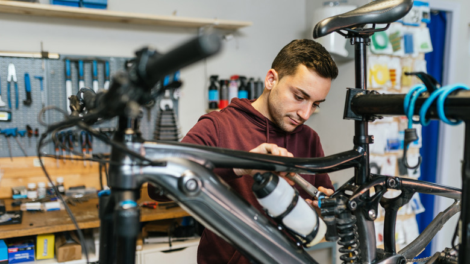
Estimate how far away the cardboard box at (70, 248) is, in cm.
212.5
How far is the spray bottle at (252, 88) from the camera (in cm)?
312.9
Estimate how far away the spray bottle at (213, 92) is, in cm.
306.2
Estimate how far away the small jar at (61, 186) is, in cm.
264.1
